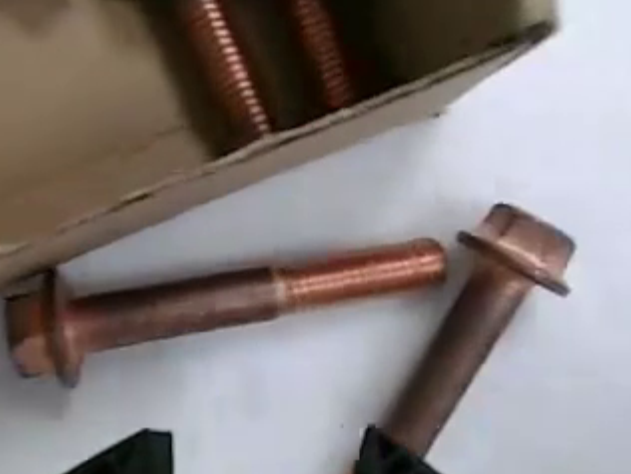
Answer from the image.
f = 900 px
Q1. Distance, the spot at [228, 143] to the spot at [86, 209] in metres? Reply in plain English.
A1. ~0.030 metres

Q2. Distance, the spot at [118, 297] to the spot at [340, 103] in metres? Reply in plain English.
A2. ~0.052 metres

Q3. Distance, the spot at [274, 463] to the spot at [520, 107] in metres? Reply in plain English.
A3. ~0.081 metres

